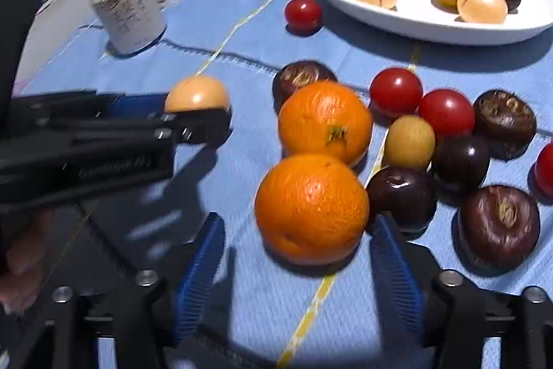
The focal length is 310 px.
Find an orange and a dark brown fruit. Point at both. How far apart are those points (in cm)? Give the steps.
Orange: at (311, 201), depth ≈ 11.0 cm
Dark brown fruit: at (499, 217), depth ≈ 11.0 cm
Difference in the image plane ≈ 8.3 cm
Depth difference = 11.0 - 11.0 = 0.0 cm
Total distance = sqrt(difference in the image plane^2 + depth difference^2) = sqrt(8.3^2 + 0.0^2) = 8.3 cm
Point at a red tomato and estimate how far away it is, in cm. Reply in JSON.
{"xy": [447, 109], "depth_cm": 14.3}
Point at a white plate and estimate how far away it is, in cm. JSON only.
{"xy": [419, 19], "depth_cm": 17.4}
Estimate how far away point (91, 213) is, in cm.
17.0
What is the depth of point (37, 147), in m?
0.072
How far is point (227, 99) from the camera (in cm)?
18.6
